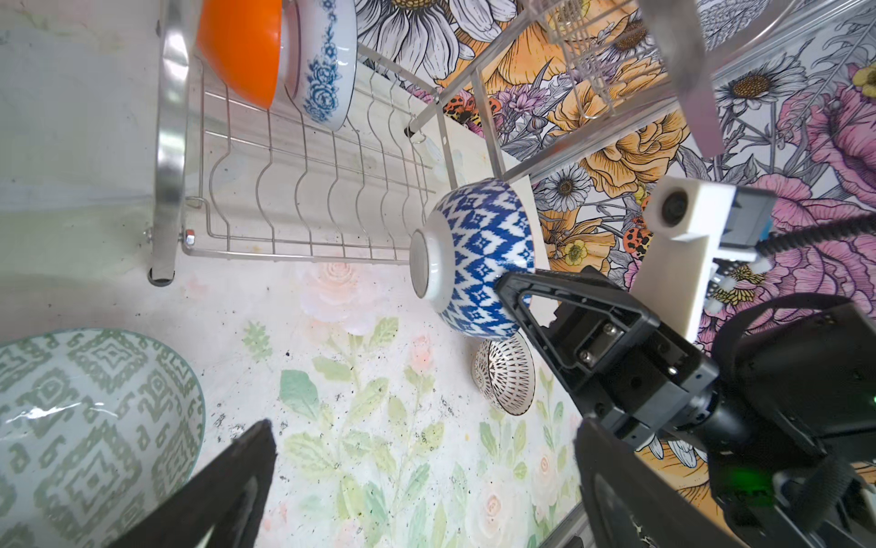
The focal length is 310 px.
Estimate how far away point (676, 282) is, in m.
0.18
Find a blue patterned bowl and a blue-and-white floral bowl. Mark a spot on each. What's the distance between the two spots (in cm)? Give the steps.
Blue patterned bowl: at (472, 242), depth ≈ 19.0 cm
Blue-and-white floral bowl: at (320, 76), depth ≈ 26.5 cm
Gap in the image plane ≈ 18.2 cm
Depth gap = 26.5 - 19.0 = 7.5 cm
Straight-line distance = √(gap in the image plane² + depth gap²) = √(18.2² + 7.5²) = 19.7 cm
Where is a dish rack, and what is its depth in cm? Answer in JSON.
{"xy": [293, 191], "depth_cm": 34.7}
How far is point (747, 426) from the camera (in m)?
0.20
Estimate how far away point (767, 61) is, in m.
0.57
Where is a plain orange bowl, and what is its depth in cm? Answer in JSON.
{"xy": [238, 33], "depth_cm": 22.1}
